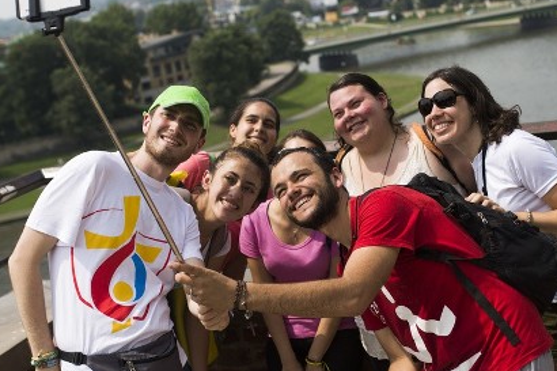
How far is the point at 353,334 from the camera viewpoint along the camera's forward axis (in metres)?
3.53

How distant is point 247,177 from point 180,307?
49 cm

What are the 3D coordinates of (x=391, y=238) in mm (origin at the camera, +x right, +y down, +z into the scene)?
(269, 126, 2453)

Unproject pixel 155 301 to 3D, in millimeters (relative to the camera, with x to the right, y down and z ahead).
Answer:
(-354, 334, 3023)

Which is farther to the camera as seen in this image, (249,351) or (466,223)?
(249,351)

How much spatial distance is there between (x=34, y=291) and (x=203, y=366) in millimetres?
823

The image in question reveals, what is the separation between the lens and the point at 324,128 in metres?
54.1

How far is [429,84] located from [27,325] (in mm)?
1373

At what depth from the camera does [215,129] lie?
64.3m

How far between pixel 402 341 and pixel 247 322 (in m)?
1.44

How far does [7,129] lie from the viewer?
237 feet

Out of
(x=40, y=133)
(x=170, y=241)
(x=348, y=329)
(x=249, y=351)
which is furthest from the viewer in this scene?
(x=40, y=133)

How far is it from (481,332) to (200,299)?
0.71 m

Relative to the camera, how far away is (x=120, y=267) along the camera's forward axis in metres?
2.98

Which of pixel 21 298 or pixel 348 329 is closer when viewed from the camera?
pixel 21 298

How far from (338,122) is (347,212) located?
71cm

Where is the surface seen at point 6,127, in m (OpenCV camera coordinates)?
(-18.49, -3.96, 72.11)

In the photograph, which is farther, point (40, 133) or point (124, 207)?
point (40, 133)

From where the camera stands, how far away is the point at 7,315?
4238mm

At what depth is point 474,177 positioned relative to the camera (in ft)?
10.9

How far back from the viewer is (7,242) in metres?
48.1

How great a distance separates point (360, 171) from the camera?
11.5 ft

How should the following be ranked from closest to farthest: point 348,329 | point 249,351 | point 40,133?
1. point 348,329
2. point 249,351
3. point 40,133
